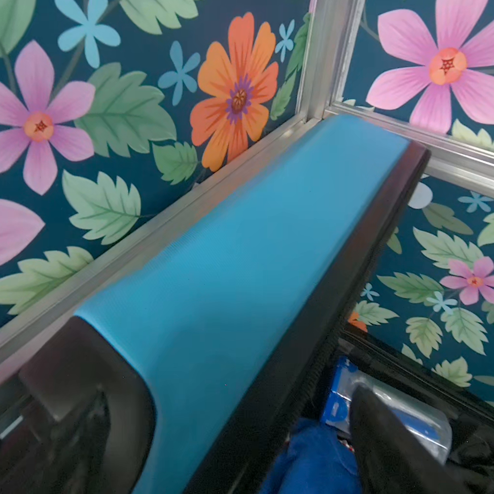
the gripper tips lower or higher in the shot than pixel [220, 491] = higher
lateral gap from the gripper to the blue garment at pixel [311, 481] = right 10 cm
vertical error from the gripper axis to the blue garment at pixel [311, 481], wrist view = down 35 cm
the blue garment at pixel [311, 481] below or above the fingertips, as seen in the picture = below
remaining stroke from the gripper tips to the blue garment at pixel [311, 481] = 16 cm
